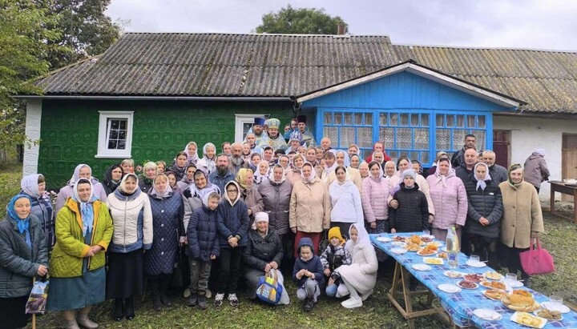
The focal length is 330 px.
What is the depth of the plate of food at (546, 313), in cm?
234.6
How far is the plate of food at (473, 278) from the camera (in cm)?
305.5
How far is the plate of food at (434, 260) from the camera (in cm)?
350.4
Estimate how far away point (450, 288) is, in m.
2.841
